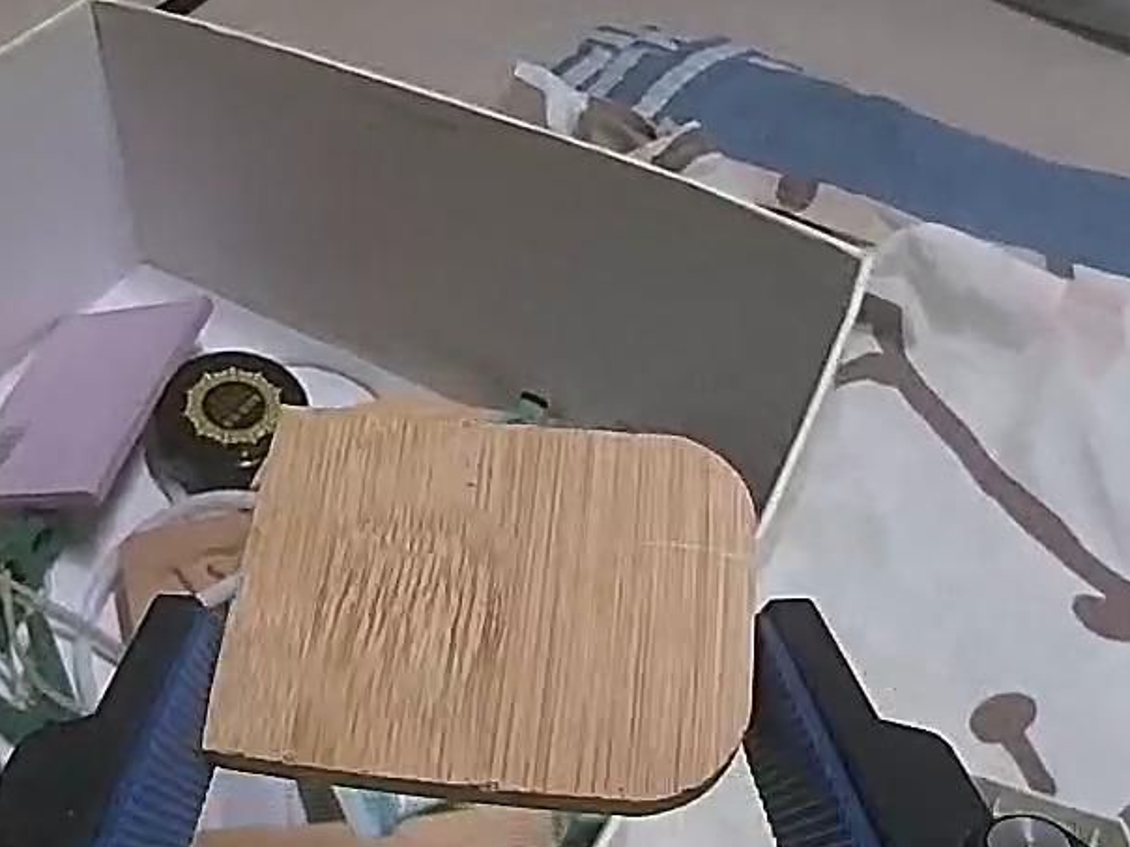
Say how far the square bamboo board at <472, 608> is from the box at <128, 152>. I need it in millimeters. 317 millimeters
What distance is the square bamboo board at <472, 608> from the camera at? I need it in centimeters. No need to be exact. 11 centimeters
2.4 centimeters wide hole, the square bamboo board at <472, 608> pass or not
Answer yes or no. no
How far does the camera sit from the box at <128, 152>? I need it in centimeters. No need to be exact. 39 centimeters
